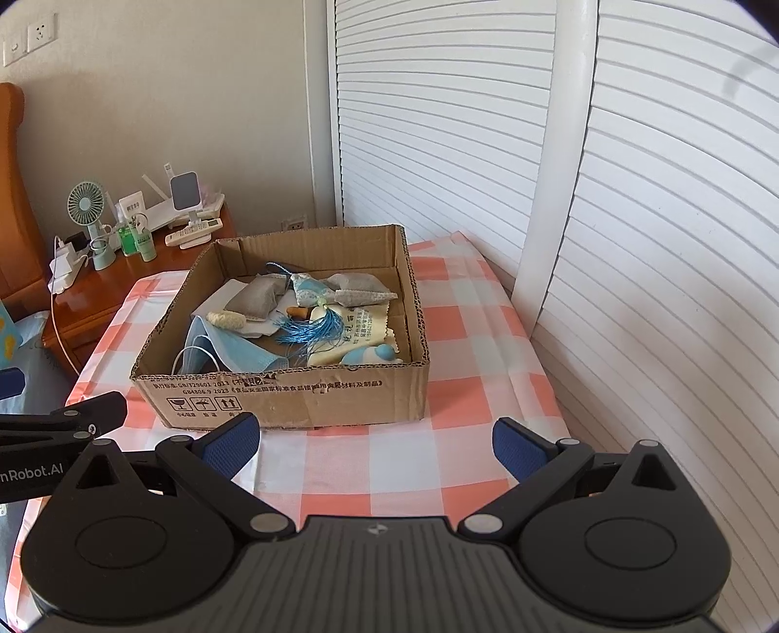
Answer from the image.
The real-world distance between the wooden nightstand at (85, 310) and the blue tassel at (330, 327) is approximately 22.2 in.
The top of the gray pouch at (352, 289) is 1.9 in above the work surface.
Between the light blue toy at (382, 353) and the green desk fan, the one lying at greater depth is the green desk fan.
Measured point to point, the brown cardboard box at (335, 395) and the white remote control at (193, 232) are 24.3 in apart.
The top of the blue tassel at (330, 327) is 1.5 in above the work surface.
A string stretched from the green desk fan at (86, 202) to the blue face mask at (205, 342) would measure 24.9 in.
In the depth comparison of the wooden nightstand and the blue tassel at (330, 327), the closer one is the blue tassel.
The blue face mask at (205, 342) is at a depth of 12.6 in.
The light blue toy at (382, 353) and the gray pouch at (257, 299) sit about 7.0 in from each other.
